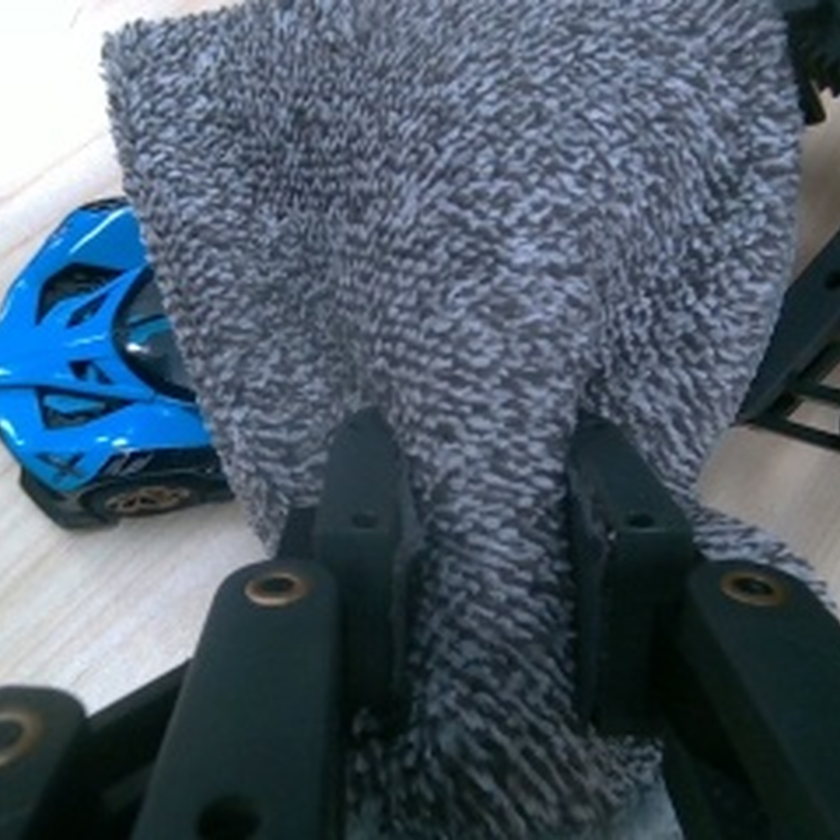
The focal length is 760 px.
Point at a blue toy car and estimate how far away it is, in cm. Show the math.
Location: (82, 376)
Opposite edges: (39, 251), (130, 516)
Size in pixels = sqrt((130 - 39)**2 + (516 - 251)**2) = 280 px
True size ~ 6.1 cm
Distance = focal length * true size / size in pixels = 760 * 6.1 / 280 = 16.6 cm
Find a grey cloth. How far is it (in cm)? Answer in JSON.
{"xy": [463, 187], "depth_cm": 8.7}
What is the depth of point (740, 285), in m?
0.090
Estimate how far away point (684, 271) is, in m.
0.089
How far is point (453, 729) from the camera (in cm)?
7.7
